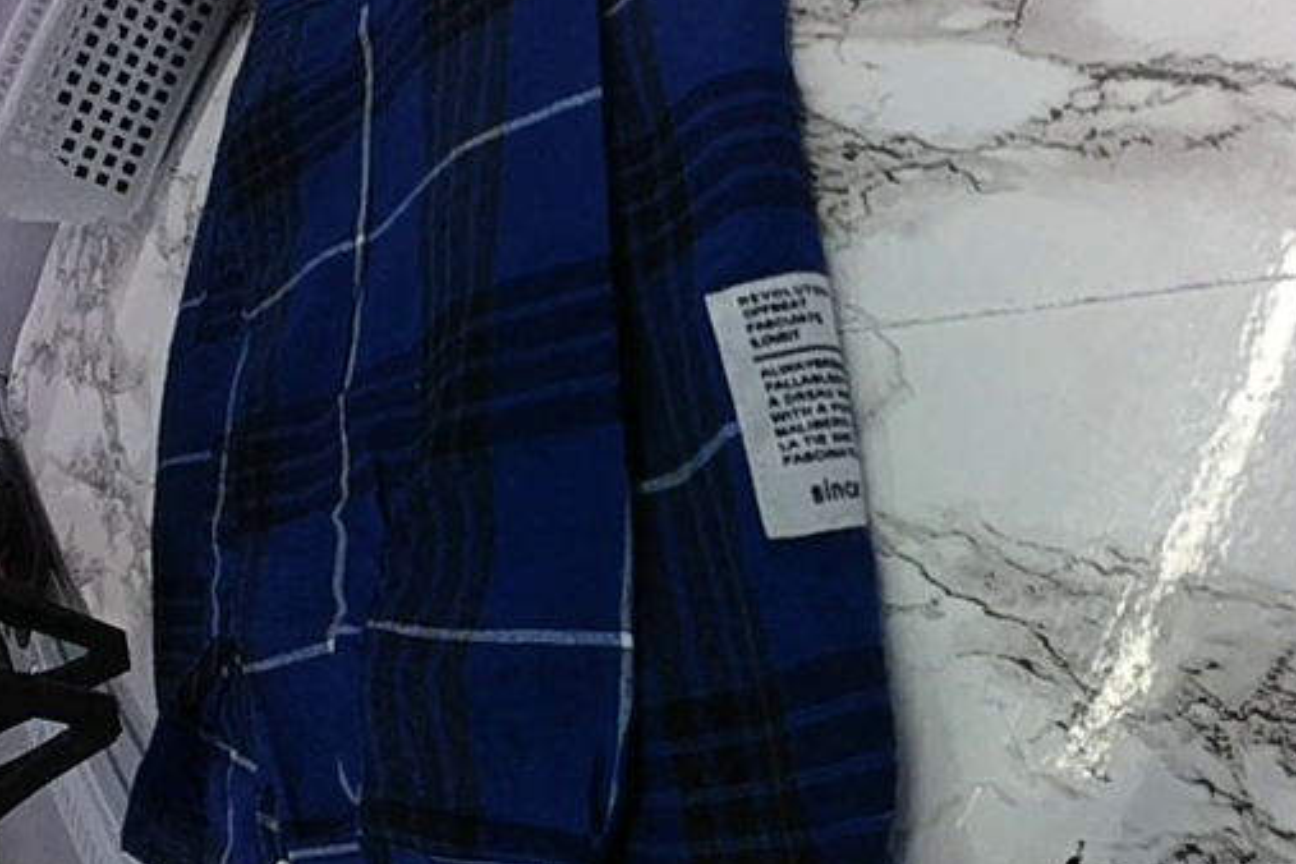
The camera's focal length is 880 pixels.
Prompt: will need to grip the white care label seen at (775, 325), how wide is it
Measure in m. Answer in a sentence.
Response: The true width of the white care label seen at (775, 325) is 0.021 m.

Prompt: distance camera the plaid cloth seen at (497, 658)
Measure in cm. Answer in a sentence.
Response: In camera coordinates, the plaid cloth seen at (497, 658) has a depth of 17.8 cm.

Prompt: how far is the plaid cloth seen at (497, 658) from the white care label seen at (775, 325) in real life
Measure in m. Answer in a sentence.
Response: Measured point to point, the white care label seen at (775, 325) and the plaid cloth seen at (497, 658) are 0.090 m apart.

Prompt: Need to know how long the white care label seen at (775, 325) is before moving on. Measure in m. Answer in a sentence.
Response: Physically, the white care label seen at (775, 325) is about 0.049 m in length.

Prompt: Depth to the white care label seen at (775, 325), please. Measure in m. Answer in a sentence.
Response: Seen from the camera, the white care label seen at (775, 325) lies at a depth of 0.162 m.

